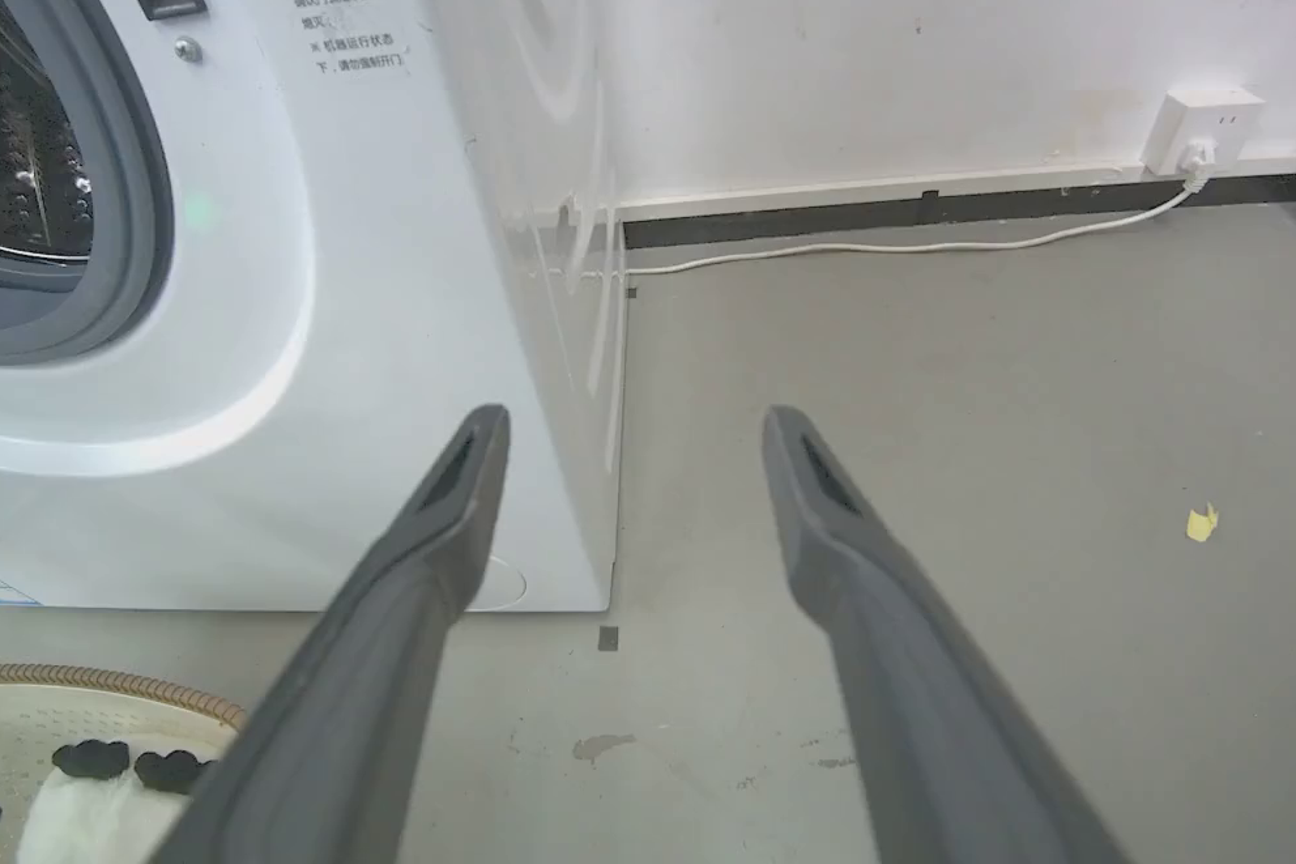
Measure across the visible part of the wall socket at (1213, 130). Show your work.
Real size ≈ 10.8 cm
Opposite edges: (1151, 133), (1255, 129)
Size in pixels = √((1255 - 1151)² + (133 - 129)²) = 104 px
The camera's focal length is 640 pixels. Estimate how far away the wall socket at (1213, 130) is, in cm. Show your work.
Distance = focal length × real size / size in pixels = 640 × 10.8 / 104 = 66.5 cm
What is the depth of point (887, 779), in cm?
6.5
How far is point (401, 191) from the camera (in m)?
0.243
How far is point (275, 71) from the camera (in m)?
0.213
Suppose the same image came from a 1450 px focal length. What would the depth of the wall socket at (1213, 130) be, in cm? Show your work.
Distance = focal length × real size / size in pixels = 1450 × 10.8 / 104 = 150.6 cm
